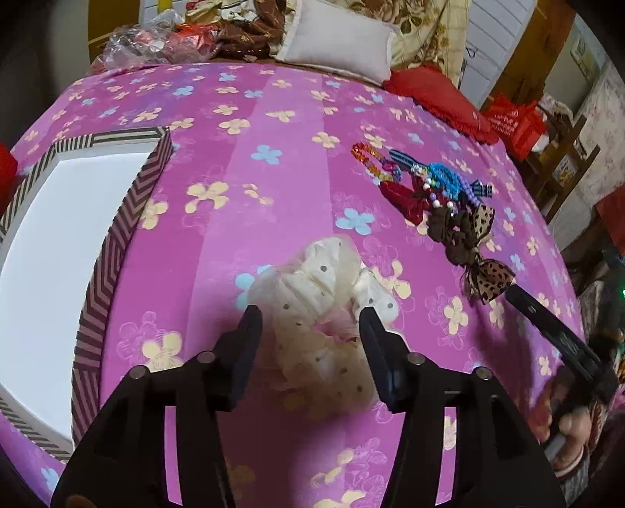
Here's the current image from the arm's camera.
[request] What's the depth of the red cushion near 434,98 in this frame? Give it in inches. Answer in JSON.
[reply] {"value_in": 21.6}
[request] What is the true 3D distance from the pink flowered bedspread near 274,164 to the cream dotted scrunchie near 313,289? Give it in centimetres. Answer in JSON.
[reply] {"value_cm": 17.3}
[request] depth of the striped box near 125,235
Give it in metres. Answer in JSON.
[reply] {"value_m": 0.161}
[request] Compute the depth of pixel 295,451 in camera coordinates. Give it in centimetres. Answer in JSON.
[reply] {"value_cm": 12.5}
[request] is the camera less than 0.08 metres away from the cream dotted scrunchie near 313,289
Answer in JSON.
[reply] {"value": false}
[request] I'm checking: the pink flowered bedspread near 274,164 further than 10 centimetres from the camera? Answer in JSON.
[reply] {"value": true}
